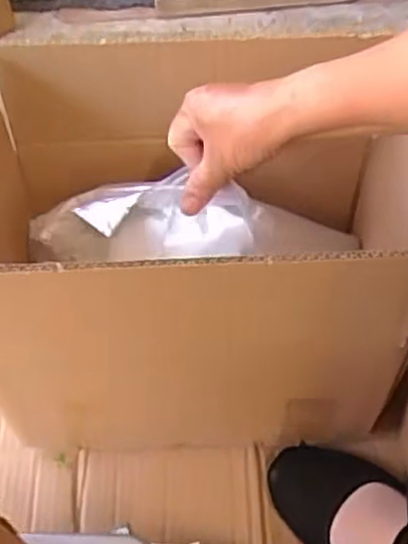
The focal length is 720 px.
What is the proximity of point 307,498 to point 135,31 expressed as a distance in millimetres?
649

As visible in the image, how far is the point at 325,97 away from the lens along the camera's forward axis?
439mm

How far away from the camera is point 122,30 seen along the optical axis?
3.221ft

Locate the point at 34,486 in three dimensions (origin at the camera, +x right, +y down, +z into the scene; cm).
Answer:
(-14.7, 18.5, 64.9)

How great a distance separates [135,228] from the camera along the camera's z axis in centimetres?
58.6

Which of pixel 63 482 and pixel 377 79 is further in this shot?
pixel 63 482

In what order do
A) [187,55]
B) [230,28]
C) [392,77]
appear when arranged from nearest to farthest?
1. [392,77]
2. [187,55]
3. [230,28]

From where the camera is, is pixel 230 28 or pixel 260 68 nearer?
pixel 260 68

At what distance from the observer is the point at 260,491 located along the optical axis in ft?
2.20

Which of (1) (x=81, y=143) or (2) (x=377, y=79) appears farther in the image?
(1) (x=81, y=143)

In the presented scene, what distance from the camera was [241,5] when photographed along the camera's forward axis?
0.96 m

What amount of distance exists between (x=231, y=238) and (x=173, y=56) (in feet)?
0.49

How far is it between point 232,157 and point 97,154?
18.7 centimetres

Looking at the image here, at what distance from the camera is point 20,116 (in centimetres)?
60.4

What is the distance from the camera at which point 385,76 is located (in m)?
0.42

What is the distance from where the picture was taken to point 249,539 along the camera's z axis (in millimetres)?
655

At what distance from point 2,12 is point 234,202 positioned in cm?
56.9

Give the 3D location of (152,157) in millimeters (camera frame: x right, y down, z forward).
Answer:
(-46, -103, 644)

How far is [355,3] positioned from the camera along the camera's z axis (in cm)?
95.9

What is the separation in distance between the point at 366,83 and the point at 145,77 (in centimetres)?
21.0

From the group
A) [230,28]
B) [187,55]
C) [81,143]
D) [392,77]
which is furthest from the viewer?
[230,28]

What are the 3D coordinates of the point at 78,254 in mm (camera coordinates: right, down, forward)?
(-103, -15, 601)

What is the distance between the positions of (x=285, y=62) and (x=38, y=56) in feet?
0.64
